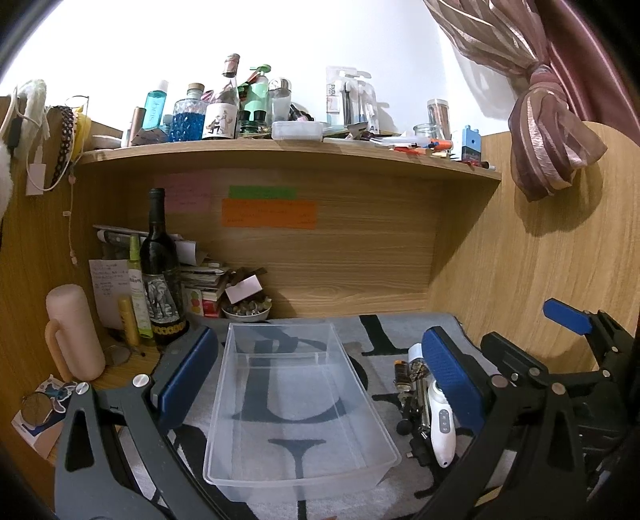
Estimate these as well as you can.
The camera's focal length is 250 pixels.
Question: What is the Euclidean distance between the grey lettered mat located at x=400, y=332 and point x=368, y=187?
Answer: 34 centimetres

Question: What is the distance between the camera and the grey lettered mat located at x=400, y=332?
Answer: 50 centimetres

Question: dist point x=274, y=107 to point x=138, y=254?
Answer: 36 centimetres

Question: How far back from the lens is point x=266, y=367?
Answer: 37 centimetres

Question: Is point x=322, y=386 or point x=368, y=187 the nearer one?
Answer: point x=322, y=386

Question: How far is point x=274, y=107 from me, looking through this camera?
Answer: 38 centimetres

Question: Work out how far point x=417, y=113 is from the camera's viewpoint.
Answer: 54 centimetres

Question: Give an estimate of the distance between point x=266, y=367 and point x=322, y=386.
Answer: 10 centimetres

